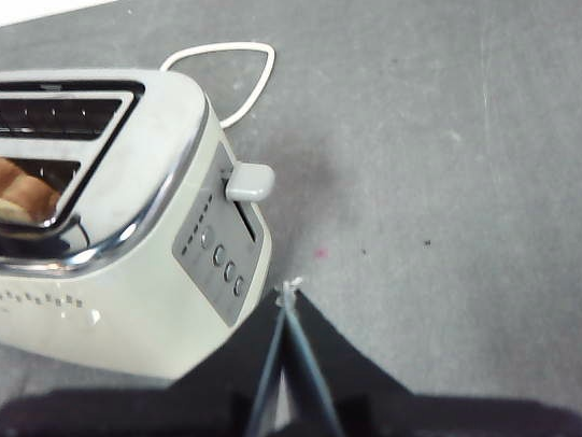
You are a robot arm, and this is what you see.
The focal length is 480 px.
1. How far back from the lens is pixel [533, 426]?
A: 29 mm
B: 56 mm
B
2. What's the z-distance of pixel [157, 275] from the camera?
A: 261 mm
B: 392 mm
A
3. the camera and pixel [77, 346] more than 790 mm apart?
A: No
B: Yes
A
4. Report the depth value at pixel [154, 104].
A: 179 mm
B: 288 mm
B
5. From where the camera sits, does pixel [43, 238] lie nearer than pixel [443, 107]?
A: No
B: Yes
B
